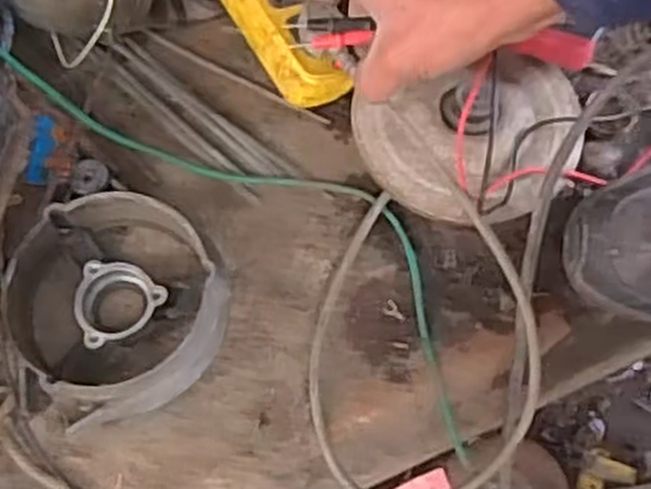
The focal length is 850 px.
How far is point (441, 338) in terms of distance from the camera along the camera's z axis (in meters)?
0.54

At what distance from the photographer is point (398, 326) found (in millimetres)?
536

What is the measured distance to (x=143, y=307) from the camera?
0.50 meters

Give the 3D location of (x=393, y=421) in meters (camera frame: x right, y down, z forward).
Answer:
(0.041, 0.110, 0.531)

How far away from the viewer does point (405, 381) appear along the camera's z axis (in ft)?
1.73

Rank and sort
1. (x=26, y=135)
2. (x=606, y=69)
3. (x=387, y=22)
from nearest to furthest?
(x=387, y=22) → (x=26, y=135) → (x=606, y=69)

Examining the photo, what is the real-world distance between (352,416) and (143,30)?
0.30 m

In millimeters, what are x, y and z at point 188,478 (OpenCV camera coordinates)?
(-80, 136, 482)

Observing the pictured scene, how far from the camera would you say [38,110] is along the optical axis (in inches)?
21.60

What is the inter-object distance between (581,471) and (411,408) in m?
0.19

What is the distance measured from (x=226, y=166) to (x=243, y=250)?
59 millimetres

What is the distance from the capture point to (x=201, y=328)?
18.42 inches

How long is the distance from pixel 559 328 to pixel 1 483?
1.160 ft

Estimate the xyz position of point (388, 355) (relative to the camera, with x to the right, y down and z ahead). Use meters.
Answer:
(0.038, 0.069, 0.530)

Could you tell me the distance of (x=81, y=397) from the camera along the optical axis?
0.46 metres

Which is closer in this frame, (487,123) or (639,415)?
(487,123)

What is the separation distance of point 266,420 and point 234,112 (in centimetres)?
20.6

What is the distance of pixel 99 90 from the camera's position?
0.56m

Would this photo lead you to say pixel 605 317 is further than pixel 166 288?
Yes

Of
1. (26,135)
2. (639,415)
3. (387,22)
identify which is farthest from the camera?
(639,415)

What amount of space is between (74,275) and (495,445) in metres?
0.32

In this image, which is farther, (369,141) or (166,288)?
(369,141)

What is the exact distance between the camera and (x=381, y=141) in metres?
0.55
